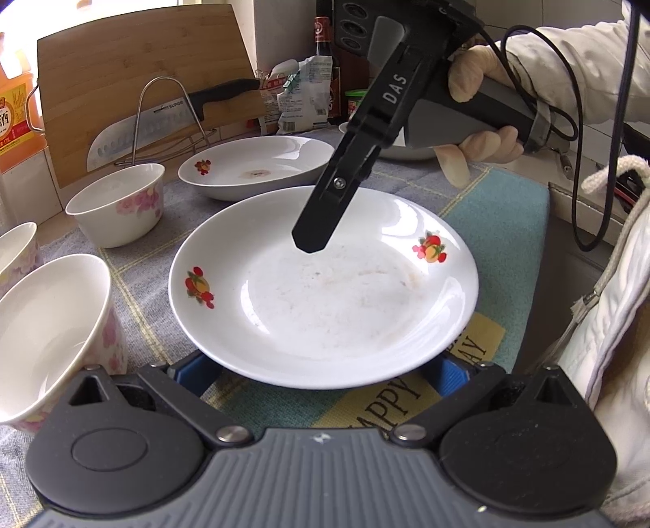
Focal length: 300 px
Question: Measure the spot at pixel (100, 157) to the cutting board seen at (128, 64), straight line. Measure in centimetres. Use a full sentence.
Answer: In the real scene, the spot at pixel (100, 157) and the cutting board seen at (128, 64) are separated by 15 cm, point to point.

Question: Range to the cutting board seen at (128, 64)? Measure in centimetres. Use a full sentence.
Answer: From the viewpoint of this photo, the cutting board seen at (128, 64) is 29 cm away.

Question: The spot at pixel (431, 301) is how far from the camera? Measure in centimetres. Use a full sentence.
Answer: The spot at pixel (431, 301) is at a depth of 16 cm.

Question: Camera distance of the spot at pixel (542, 379)? Measure in centimetres. Use a full sentence.
Answer: By my estimate, the spot at pixel (542, 379) is 7 cm from the camera.

Question: When you look at this photo, can you tell me which of the two, the spot at pixel (434, 23) or the spot at pixel (202, 43), is positioned farther away from the camera that took it? Use a full sentence.
Answer: Given the spot at pixel (434, 23) and the spot at pixel (202, 43), the farther one from the lens is the spot at pixel (202, 43).

Question: The spot at pixel (202, 43) and the spot at pixel (434, 23): distance? Measure in centimetres. Use a full sentence.
Answer: The straight-line distance between the spot at pixel (202, 43) and the spot at pixel (434, 23) is 43 cm.

Question: Depth of the spot at pixel (100, 157) from the viewer? Measure in centimetres. Use a full sentence.
Answer: The depth at the spot at pixel (100, 157) is 30 cm.

Question: Depth to the spot at pixel (238, 362), please. Measure in centimetres. Use a full sentence.
Answer: By my estimate, the spot at pixel (238, 362) is 12 cm from the camera.

